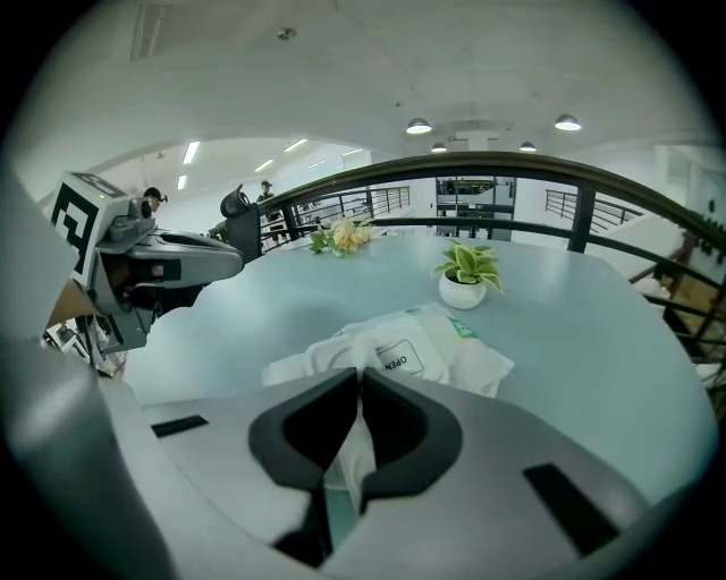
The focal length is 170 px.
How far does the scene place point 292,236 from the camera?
1031mm

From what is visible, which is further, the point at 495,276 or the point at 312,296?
the point at 312,296

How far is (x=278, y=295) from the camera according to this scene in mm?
321

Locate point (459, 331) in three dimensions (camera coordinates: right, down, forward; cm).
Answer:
(8.5, 4.0, 13.9)

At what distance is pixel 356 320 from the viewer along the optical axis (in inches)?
8.89

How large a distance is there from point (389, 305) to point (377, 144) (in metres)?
5.49

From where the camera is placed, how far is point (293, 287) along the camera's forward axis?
1.122 ft

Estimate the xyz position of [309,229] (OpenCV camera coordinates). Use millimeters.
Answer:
(-325, -337, 948)

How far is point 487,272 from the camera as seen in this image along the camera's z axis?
0.17 meters

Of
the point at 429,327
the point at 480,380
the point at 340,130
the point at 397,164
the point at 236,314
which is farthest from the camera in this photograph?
the point at 340,130

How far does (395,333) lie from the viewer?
0.435 feet

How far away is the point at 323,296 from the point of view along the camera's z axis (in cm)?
29.1

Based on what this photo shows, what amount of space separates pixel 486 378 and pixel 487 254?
0.15 m

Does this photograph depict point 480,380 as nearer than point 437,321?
Yes

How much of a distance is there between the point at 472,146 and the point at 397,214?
3298mm

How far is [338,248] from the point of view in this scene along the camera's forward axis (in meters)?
0.46

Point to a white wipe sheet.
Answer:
(353, 448)

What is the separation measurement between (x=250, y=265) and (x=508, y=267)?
0.76m
